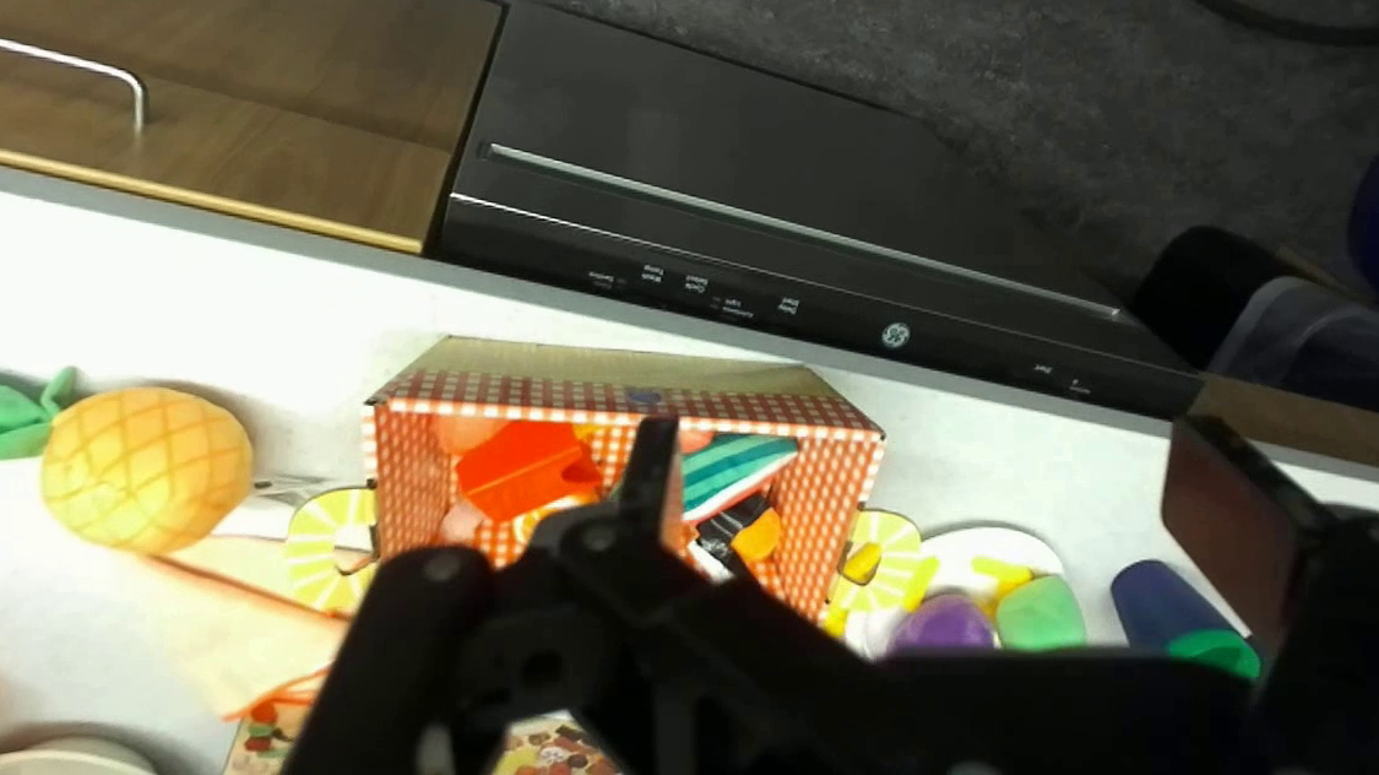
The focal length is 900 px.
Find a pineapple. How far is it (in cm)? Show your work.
Position in the image: (147, 458)
Endpoints: (130, 549), (162, 389)
Apparent size = √((162 − 130)² + (549 − 389)²) = 163 px
True size ≈ 8.3 cm
Depth = focal length × true size ÷ apparent size = 900 × 8.3 ÷ 163 = 45.8 cm
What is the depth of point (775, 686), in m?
0.08
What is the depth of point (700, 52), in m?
1.32
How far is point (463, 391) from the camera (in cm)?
44.5
